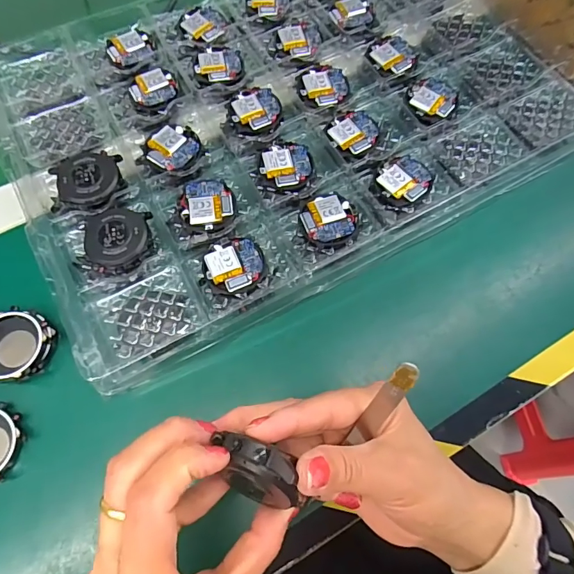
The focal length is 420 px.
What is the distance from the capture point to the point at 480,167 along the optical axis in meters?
0.33

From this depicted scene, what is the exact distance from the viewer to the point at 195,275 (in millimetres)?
292

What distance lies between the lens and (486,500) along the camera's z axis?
217 millimetres

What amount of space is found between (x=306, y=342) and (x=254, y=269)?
6.6cm

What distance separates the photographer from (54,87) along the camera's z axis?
355 millimetres

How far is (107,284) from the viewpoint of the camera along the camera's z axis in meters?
0.29

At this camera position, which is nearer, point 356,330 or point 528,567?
point 528,567

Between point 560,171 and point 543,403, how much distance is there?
0.92 metres

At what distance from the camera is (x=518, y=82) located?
0.36m

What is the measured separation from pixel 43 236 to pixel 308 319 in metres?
0.20

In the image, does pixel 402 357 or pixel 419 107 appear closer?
pixel 402 357

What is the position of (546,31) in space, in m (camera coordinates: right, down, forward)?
(0.224, -0.221, 0.362)

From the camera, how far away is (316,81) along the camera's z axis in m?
0.35

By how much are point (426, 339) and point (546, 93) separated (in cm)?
23.4

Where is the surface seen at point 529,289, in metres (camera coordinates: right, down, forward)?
(0.177, 0.002, 0.306)

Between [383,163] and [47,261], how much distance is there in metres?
0.26

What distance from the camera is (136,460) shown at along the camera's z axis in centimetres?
16.7

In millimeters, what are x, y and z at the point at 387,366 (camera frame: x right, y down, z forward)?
(72, 57, 302)

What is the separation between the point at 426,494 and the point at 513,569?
0.08m

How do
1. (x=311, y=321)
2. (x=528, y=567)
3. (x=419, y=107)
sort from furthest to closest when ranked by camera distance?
(x=419, y=107), (x=311, y=321), (x=528, y=567)

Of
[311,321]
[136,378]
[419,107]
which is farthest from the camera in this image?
[419,107]

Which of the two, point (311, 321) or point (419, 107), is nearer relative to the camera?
point (311, 321)

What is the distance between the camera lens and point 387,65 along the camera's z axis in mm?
357
